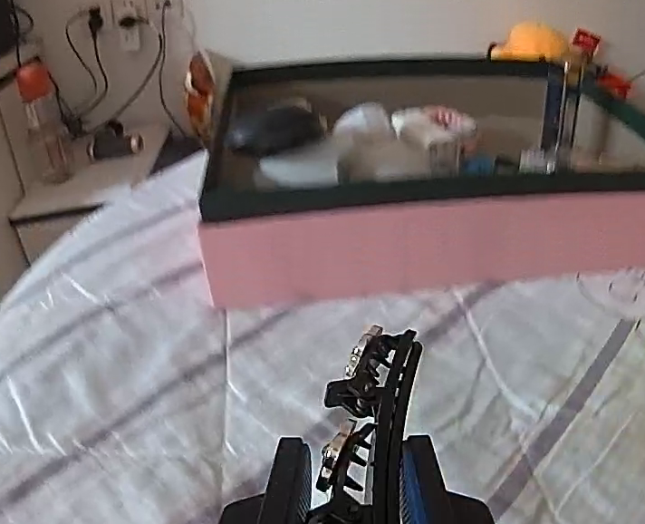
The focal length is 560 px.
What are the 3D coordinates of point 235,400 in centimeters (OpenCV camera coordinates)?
(-3.4, 5.4, 21.2)

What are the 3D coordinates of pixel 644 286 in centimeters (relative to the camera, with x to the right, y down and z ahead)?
(16.8, 1.0, 25.8)

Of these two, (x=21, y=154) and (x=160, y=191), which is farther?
(x=21, y=154)

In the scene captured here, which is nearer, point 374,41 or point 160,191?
point 160,191

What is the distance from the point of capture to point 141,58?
1247 mm

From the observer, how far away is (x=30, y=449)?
191 millimetres

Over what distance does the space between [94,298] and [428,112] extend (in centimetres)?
25.9

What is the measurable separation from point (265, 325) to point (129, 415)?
0.074 meters

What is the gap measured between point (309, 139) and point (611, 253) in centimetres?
16.9

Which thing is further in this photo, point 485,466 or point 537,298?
point 537,298

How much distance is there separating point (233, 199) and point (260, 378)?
0.077 metres

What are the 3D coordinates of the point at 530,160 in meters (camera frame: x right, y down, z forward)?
(0.130, -0.066, 0.332)

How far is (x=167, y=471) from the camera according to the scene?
0.600 ft

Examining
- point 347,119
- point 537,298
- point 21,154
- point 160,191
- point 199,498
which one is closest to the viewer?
point 199,498

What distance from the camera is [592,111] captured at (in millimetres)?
389

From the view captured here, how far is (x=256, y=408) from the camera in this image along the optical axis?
209mm

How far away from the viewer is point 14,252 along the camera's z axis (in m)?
1.046

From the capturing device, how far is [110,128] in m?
1.252

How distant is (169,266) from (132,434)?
0.116 metres

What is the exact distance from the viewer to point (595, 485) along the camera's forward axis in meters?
0.167

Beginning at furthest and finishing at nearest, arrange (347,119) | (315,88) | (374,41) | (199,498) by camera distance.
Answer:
1. (374,41)
2. (315,88)
3. (347,119)
4. (199,498)

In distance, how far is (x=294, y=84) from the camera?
0.436m

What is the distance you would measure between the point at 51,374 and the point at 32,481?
58 mm
